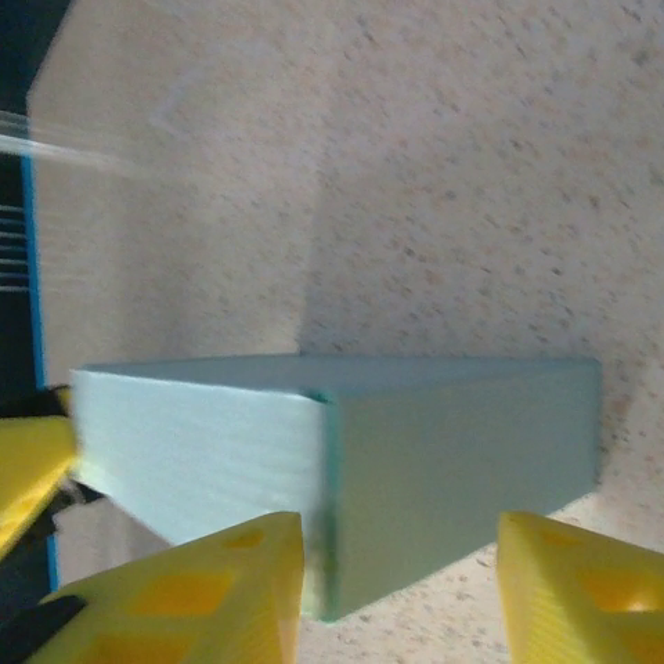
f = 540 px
Q1. sideways and vertical correction to aim the gripper at the pale mint-blue cardboard box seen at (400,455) in cm?
A1. Jog 0.0 cm right and 0.7 cm up.

Q2. How much further along its pointing direction must the tool tip go to reach the level of the pale mint-blue cardboard box in cm?
A2. About 1.4 cm, forward only.

